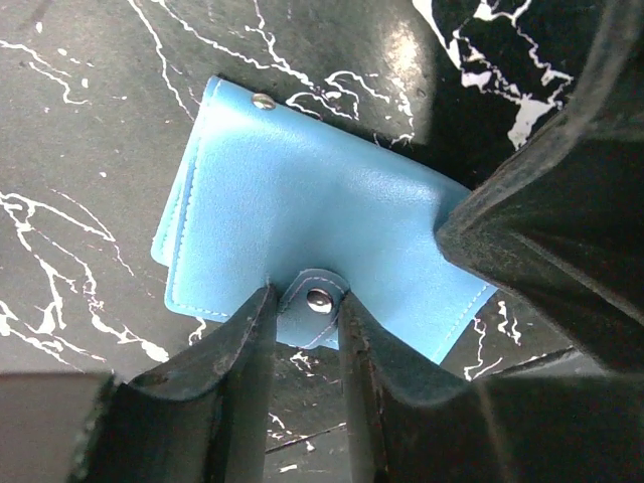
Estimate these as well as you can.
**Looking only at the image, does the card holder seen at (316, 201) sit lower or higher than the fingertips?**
higher

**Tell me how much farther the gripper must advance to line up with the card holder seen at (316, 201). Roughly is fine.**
11 mm

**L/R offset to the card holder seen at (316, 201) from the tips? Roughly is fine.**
right by 4 mm

